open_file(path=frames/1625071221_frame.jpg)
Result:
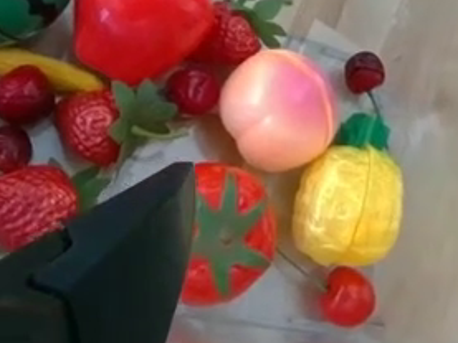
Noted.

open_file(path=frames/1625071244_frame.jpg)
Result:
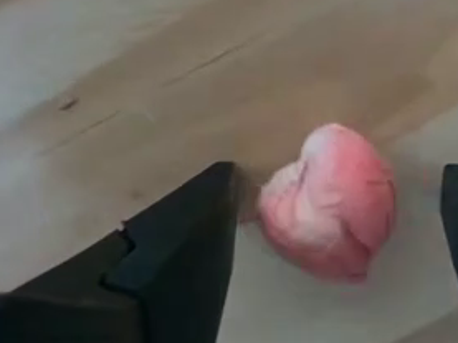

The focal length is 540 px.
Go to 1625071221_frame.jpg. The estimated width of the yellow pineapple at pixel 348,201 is 5 centimetres.
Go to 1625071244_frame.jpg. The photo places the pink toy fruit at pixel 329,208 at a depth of 10 centimetres.
